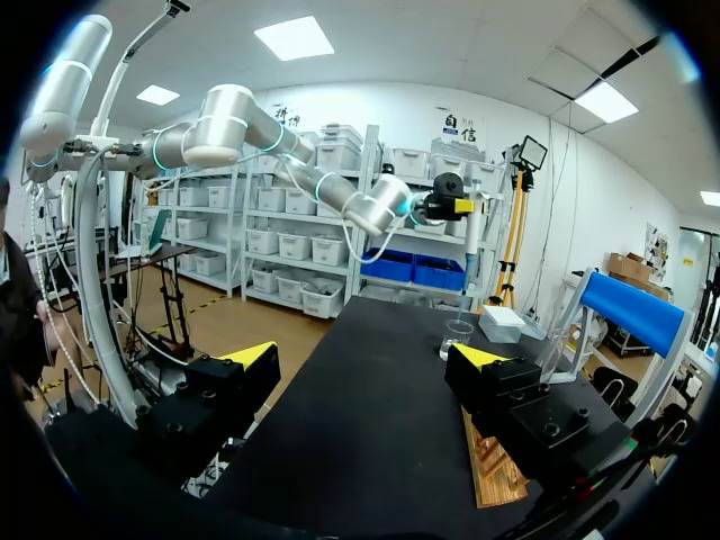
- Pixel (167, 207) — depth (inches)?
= 95.4
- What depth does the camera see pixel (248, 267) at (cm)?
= 235.5
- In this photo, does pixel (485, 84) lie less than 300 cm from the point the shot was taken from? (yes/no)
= Yes.
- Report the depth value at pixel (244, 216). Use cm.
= 212.6
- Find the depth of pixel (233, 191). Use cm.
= 209.3
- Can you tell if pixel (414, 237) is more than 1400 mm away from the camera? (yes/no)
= Yes.
